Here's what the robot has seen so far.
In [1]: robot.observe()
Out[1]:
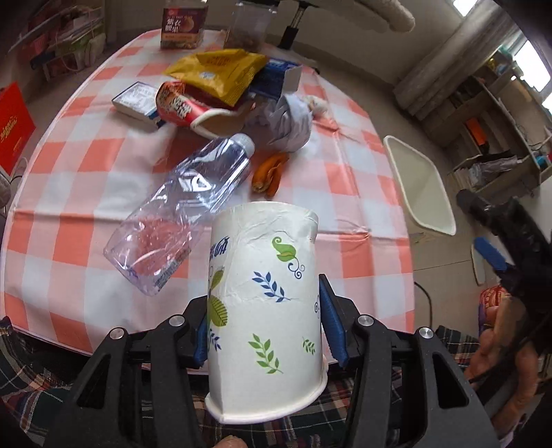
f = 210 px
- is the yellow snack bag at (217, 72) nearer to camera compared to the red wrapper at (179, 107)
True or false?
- false
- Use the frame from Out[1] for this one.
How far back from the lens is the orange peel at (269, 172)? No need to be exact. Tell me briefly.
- About 24 centimeters.
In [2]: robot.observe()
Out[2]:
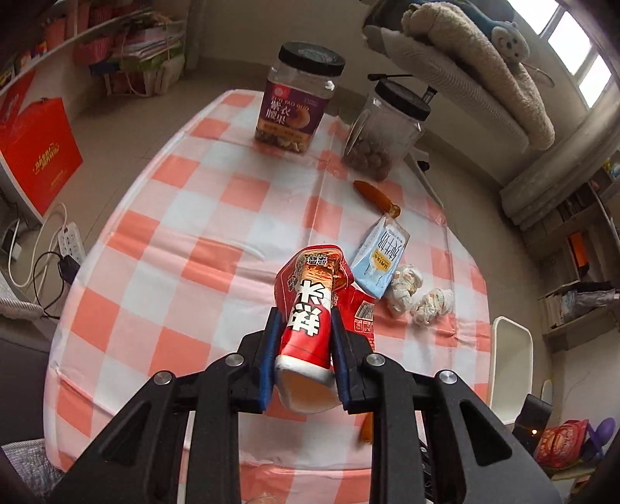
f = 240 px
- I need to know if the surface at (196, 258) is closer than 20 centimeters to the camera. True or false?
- false
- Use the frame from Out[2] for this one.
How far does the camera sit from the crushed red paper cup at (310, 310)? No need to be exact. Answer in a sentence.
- I'd say 10 centimeters.
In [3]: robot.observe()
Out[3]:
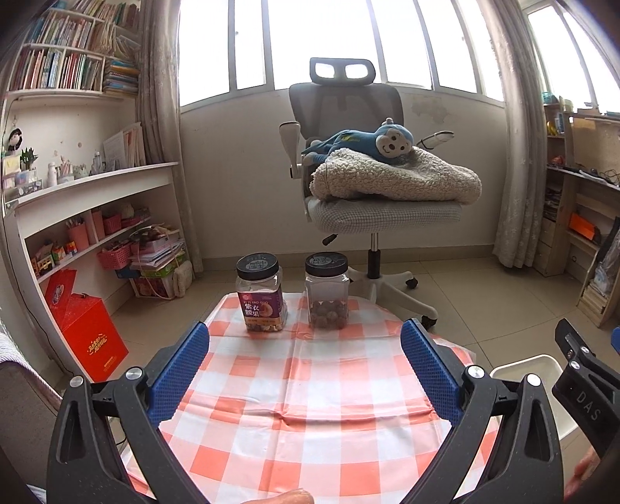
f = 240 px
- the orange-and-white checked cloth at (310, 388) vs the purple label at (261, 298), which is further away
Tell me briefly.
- Probably the purple label.
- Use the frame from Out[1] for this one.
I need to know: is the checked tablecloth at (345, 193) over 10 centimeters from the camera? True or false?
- true
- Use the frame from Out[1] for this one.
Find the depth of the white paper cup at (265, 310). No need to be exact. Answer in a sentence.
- I'd estimate 8 centimeters.
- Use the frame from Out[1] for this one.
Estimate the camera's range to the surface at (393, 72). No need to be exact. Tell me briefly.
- Estimated at 107 centimeters.
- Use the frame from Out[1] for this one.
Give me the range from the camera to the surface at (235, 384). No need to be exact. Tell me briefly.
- Roughly 6 centimeters from the viewpoint.
